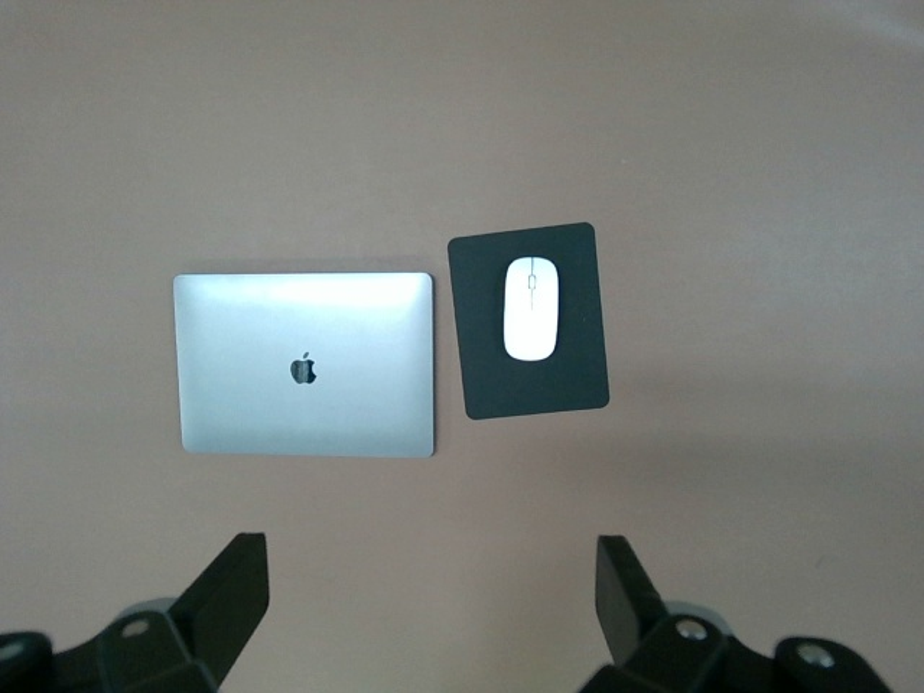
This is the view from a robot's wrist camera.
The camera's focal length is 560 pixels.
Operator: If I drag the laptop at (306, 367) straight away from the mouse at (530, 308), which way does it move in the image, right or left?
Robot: left
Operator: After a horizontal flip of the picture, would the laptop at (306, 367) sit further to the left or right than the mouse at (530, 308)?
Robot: right
